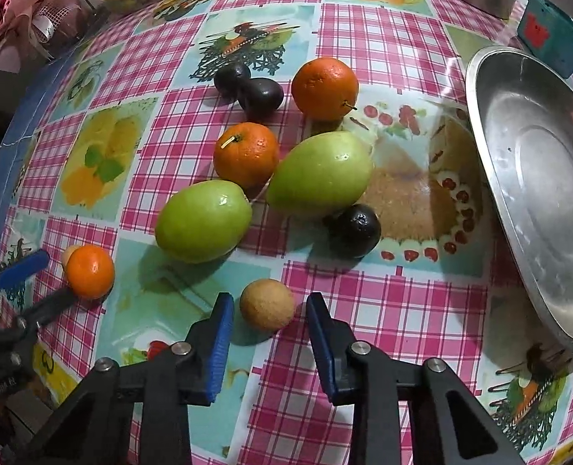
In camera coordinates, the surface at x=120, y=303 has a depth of 14.3 cm.
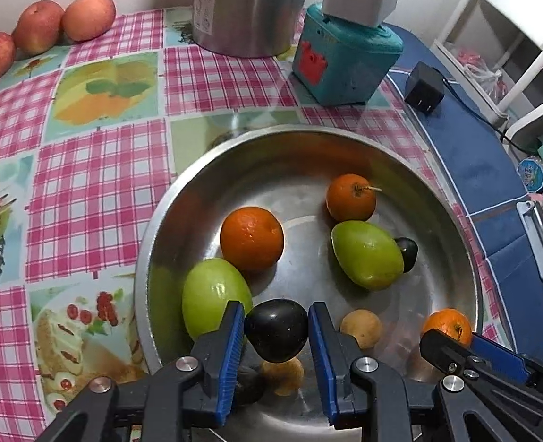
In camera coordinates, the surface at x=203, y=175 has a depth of 17.4 cm.
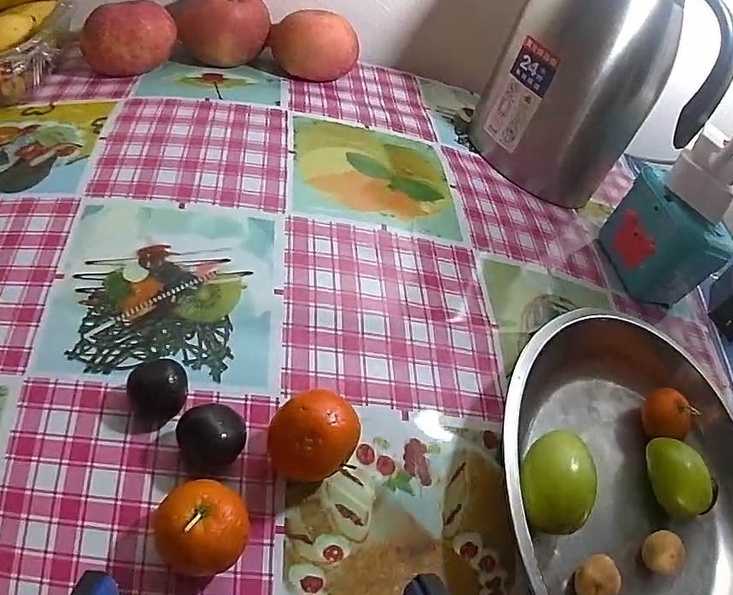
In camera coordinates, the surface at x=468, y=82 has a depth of 51.1 cm.
